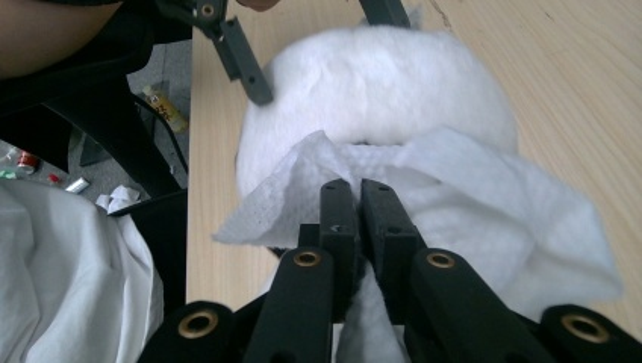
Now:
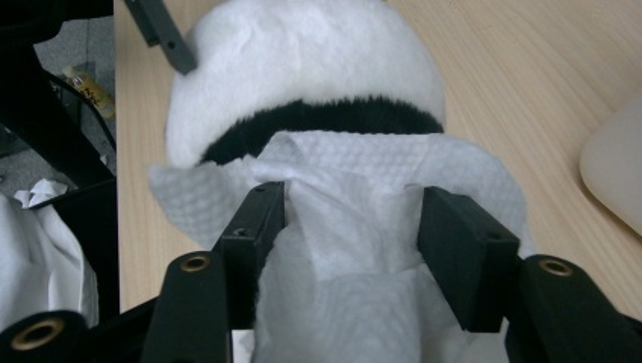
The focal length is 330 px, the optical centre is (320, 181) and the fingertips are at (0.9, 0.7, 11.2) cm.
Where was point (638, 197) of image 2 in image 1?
out of view
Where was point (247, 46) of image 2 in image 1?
[316, 87]
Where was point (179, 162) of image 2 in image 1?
[246, 193]
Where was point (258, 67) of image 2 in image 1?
[325, 108]
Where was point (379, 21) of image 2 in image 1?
[448, 62]
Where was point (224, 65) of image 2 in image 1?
[293, 106]
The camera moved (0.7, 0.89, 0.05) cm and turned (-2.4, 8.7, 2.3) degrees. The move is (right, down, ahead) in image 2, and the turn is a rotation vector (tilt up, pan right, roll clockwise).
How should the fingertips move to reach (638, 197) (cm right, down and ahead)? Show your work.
In image 1: out of view, so can't triangulate
Depth by eye ≈ 17.9 cm
Right of the camera = (x − centre x) × depth / focal length = (638 − 320) × 17.9 / 330 = 17.2 cm
Down from the camera = (y − centre y) × depth / focal length = (197 − 181) × 17.9 / 330 = 0.9 cm
From the fingertips = (right, down, depth) − fingertips = (17.2, 0.9, 17.9) − (0.9, 0.7, 11.2) = (16.3, 0.2, 6.7) cm
Would the fingertips close on that exact spot? no
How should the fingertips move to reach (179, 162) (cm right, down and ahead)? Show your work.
In image 1: (246, 193)
Lens distortion: small
Corrected for the turn = (246, 193) rotated by (2.4, -8.7, -2.3) degrees = (191, 184)
Parallax in y = 184 − 162 = 22 px
Pixels from centre = 184 − 181 = 3 px
Depth = (focal length × move down − pixels from centre × move ahead) / parallax = (330 × 0.89 − 3 × 0.05) / 22 = (293.7 − 0.15) / 22 = 293.55 / 22 = 13.3 cm
Right of the camera = (x − centre x) × depth / focal length = (179 − 320) × 13.3 / 330 = -5.7 cm
Down from the camera = (y − centre y) × depth / focal length = (162 − 181) × 13.3 / 330 = -0.8 cm
From the fingertips = (right, down, depth) − fingertips = (-5.7, -0.8, 13.3) − (0.9, 0.7, 11.2) = (-6.6, -1.5, 2.1) cm
Would the fingertips close on that exact spot? no
